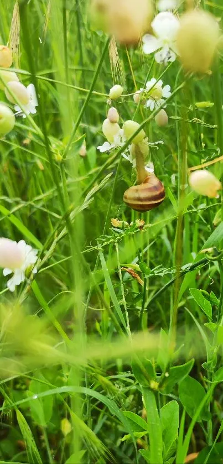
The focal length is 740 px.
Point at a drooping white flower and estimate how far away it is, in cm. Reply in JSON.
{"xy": [162, 37], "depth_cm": 28.3}
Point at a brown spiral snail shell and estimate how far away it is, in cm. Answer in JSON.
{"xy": [145, 194], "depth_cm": 29.3}
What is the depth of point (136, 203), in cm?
29.5
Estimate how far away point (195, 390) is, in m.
0.333
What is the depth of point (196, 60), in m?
0.225
